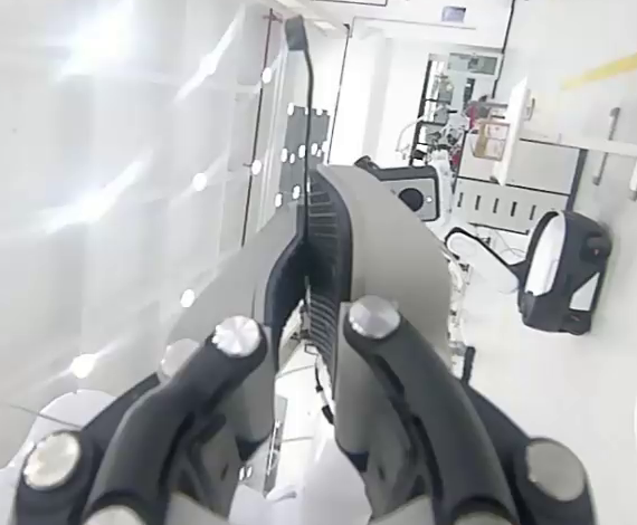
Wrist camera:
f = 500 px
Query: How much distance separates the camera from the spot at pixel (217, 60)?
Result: around 6.66 meters
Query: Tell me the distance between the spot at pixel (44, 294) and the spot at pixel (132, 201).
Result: around 1.42 meters
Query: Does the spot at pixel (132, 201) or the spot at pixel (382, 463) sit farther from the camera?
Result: the spot at pixel (132, 201)
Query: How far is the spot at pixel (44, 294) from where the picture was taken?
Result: around 5.15 meters
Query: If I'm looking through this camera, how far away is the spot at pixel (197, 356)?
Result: around 0.09 meters
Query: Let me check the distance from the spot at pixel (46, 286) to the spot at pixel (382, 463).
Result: around 5.82 meters
